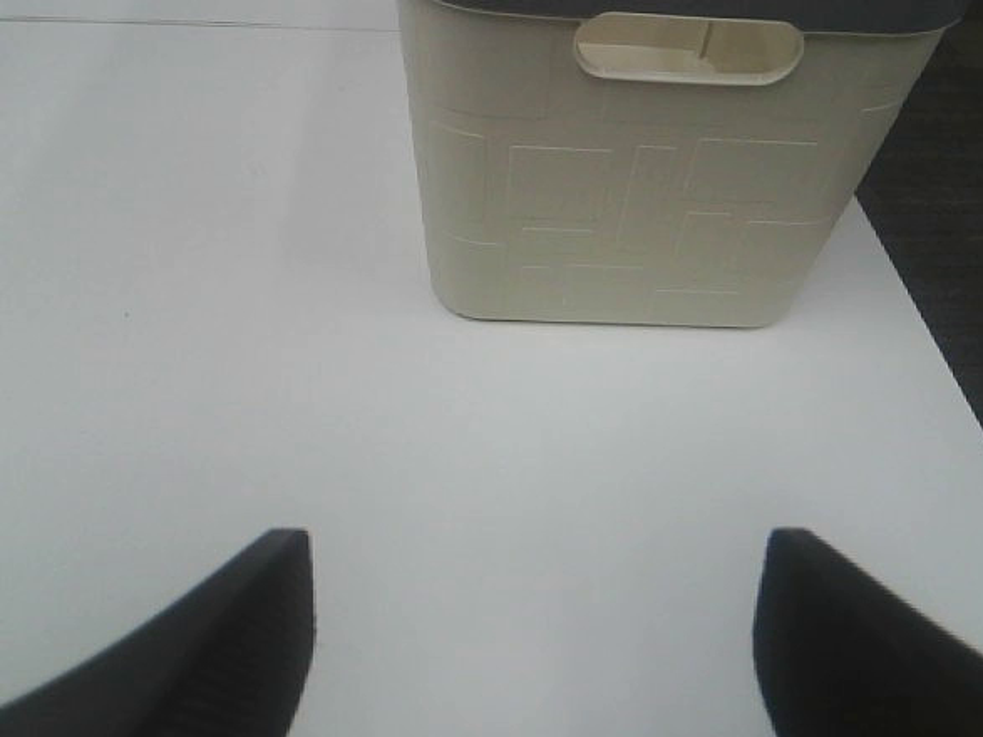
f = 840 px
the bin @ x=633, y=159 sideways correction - 4.3 cm right.
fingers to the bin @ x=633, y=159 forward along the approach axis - 23.7 cm.
